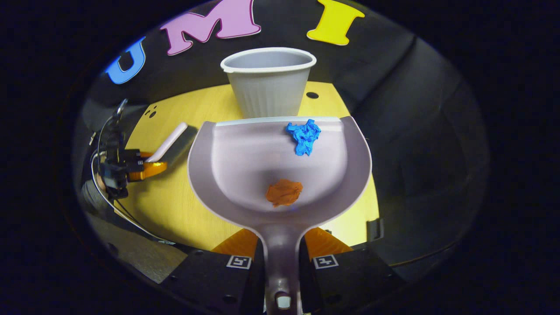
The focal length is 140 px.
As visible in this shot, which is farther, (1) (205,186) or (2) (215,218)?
(2) (215,218)

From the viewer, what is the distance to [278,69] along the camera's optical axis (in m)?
0.186

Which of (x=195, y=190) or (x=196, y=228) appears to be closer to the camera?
(x=195, y=190)

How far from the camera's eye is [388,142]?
392 mm

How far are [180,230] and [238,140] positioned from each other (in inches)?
13.72

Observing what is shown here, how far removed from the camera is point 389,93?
35.6 centimetres

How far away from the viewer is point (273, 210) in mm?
153

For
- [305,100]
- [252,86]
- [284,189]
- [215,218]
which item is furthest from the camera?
[305,100]

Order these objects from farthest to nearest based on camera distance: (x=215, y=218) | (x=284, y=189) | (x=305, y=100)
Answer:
1. (x=305, y=100)
2. (x=215, y=218)
3. (x=284, y=189)

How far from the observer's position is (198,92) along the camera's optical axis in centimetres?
53.7

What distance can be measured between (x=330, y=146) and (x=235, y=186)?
0.443ft

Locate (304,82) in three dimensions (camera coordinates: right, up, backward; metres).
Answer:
(0.050, 0.187, -0.247)

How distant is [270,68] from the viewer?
18.7 cm

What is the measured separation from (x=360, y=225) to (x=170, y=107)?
96.1cm

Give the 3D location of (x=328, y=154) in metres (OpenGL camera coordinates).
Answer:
(0.062, 0.009, -0.174)

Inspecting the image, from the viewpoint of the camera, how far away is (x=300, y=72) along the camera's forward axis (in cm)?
20.7

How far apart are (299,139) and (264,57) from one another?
0.353 metres

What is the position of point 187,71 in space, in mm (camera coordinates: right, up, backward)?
(-395, 427, -365)

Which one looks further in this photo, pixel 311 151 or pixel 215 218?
pixel 215 218

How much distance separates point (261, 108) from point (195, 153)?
0.631 feet

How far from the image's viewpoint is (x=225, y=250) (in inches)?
3.08

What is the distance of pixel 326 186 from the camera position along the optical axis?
0.160 m

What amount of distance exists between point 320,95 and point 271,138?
0.447 meters
